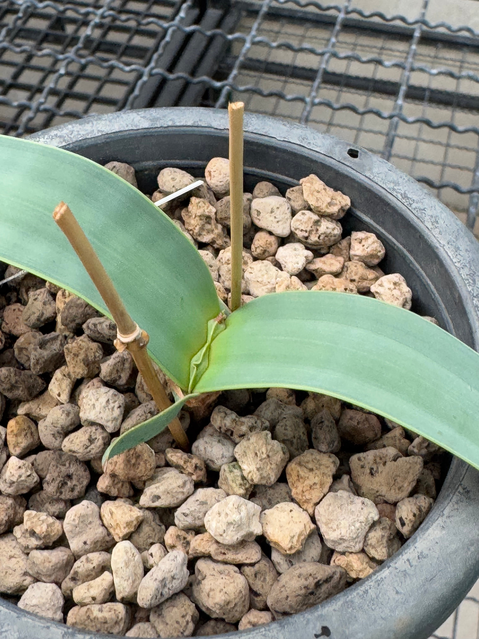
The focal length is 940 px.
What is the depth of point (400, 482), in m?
0.38
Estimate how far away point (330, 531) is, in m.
0.38
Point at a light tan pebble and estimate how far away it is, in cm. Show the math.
Location: (304, 587)
Edge pixels: (267, 603), (345, 570)
Apparent size = √((345 - 267)² + (603 - 570)²) = 85 px
Real size ≈ 3.2 cm
Depth = focal length · real size / apparent size = 940 · 3.2 / 85 = 35.4 cm
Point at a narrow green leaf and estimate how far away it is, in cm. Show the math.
Location: (144, 430)
Edge pixels: (101, 459), (195, 395)
Apparent size = √((195 - 101)² + (459 - 395)²) = 114 px
Real size ≈ 4.1 cm
Depth = focal length · real size / apparent size = 940 · 4.1 / 114 = 33.8 cm
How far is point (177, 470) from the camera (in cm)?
39.9
